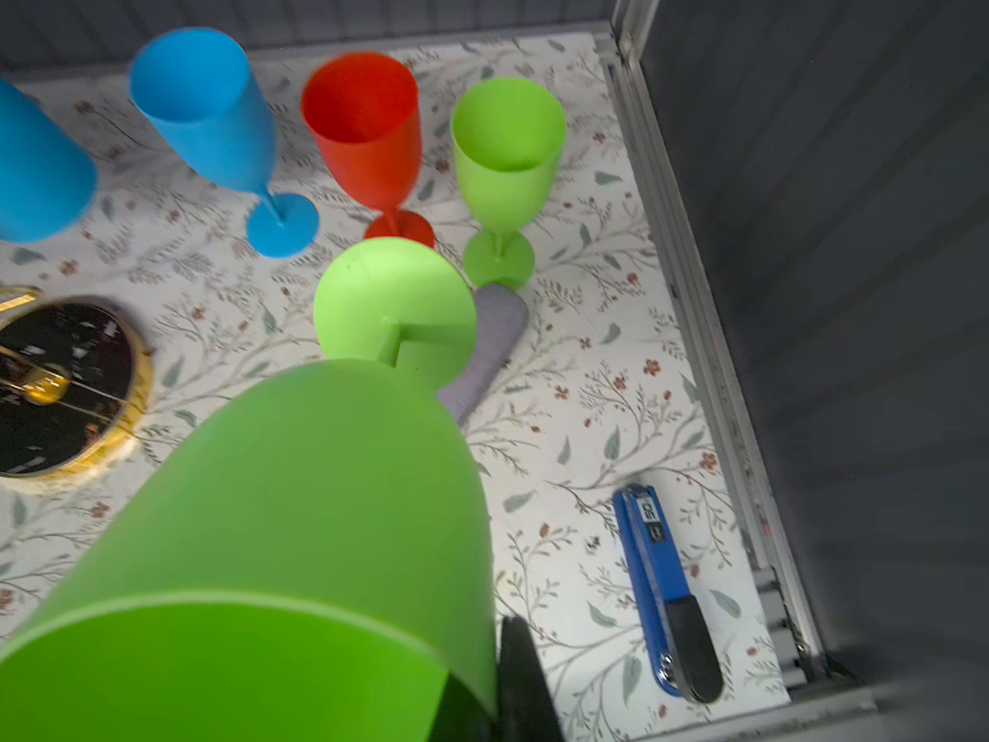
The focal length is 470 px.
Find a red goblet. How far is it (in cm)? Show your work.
Position in the image: (358, 97)
Edges: (325, 158), (420, 147)
Span in the image = sqrt((420 - 325)**2 + (158 - 147)**2) = 96 px
Real span ~ 6.9 cm
Depth = focal length * real span / span in the image = 470 * 6.9 / 96 = 33.8 cm
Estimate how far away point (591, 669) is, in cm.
37.6
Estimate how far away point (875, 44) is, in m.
0.302
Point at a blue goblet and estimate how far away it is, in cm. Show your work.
Position in the image: (196, 94)
Edges: (196, 171), (269, 110)
Span in the image = sqrt((269 - 196)**2 + (171 - 110)**2) = 95 px
Real span ~ 7.2 cm
Depth = focal length * real span / span in the image = 470 * 7.2 / 95 = 35.6 cm
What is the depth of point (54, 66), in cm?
56.7
